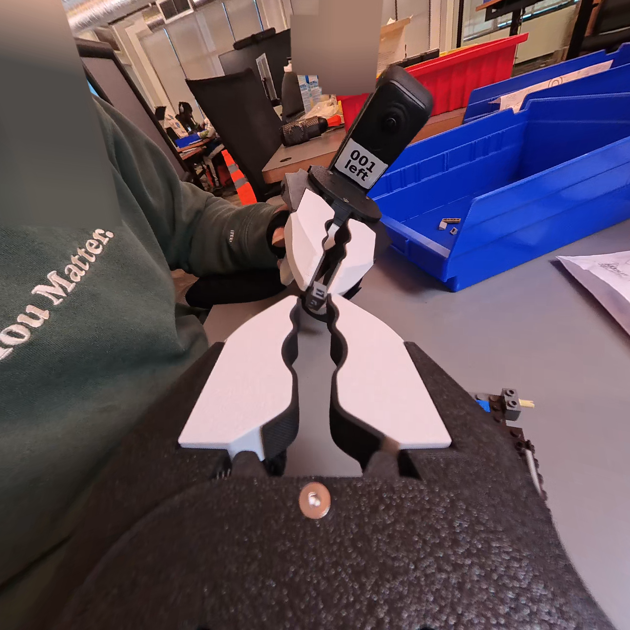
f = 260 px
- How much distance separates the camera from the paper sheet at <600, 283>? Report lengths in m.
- about 0.224 m
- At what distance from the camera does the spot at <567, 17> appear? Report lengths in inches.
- about 159.4 in
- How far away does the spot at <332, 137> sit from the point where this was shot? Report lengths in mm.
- about 808 mm
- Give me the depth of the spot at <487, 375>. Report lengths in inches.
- about 8.0 in
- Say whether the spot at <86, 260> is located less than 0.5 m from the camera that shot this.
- yes
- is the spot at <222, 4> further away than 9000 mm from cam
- no
